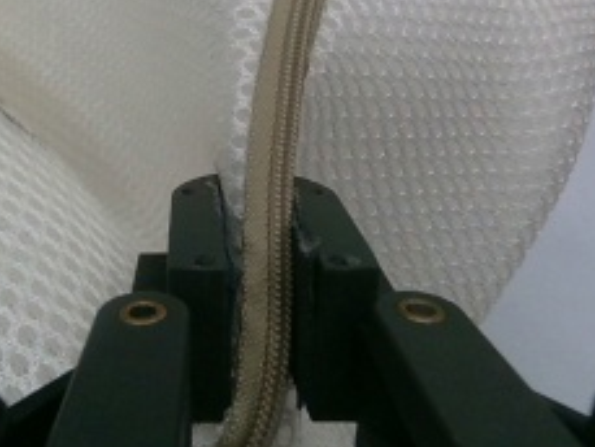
### how far behind the surface at (x=248, y=37), depth-wise, is the surface at (x=401, y=206)? Use centimetres.
2.7 cm.

### the surface at (x=237, y=393) further from lens than the surface at (x=435, y=196)
Reply YES or NO.
NO.

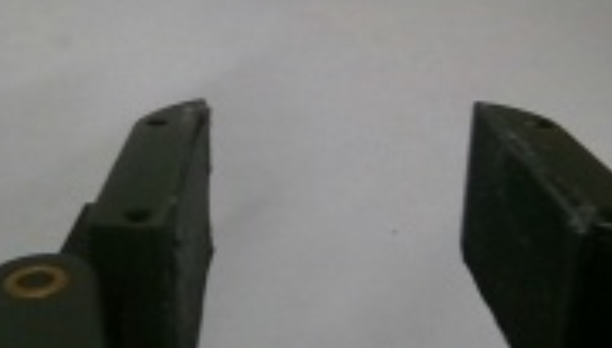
### the surface at (x=461, y=177) further from lens than the surface at (x=170, y=258)
Reply YES or NO.
YES.

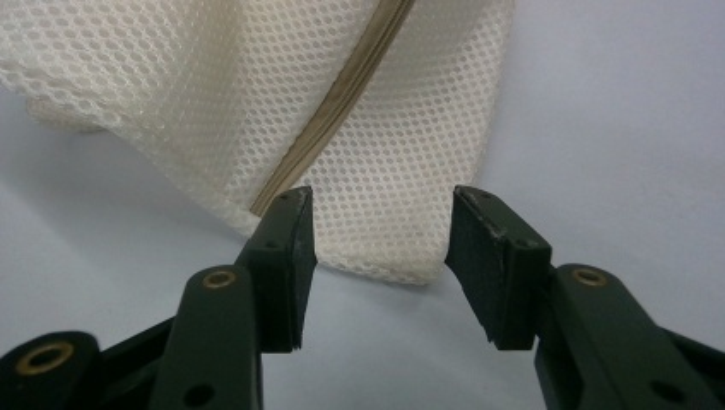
### the surface at (x=125, y=202) further from lens than the surface at (x=686, y=301)
Reply YES or NO.
YES.

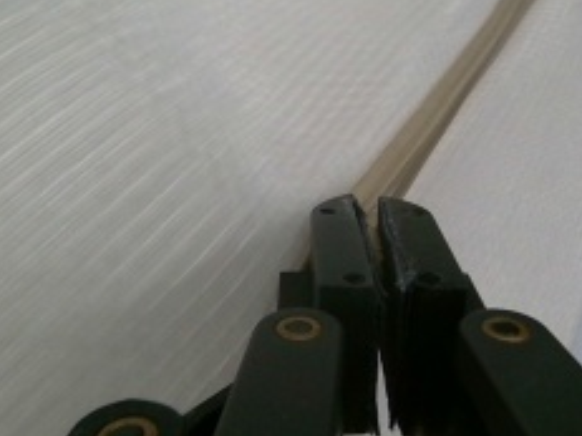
### the surface at (x=452, y=142) further from lens than the surface at (x=537, y=190)
Reply YES or NO.
NO.

